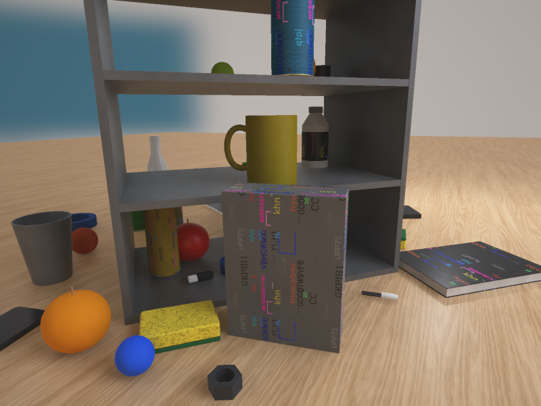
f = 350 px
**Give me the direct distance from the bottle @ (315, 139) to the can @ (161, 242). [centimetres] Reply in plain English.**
Around 37.0cm.

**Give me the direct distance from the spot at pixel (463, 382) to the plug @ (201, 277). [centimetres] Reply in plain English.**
Around 39.6cm.

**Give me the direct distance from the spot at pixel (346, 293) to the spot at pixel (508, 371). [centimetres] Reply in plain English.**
Around 23.3cm.

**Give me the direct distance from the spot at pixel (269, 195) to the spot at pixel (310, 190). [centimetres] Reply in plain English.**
Around 5.2cm.

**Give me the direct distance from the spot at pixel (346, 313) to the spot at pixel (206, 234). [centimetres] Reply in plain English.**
Around 30.3cm.

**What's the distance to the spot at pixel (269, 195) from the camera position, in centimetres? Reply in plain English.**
It's about 40.1cm away.

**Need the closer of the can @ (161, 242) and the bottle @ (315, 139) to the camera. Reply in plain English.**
The closer one is the can.

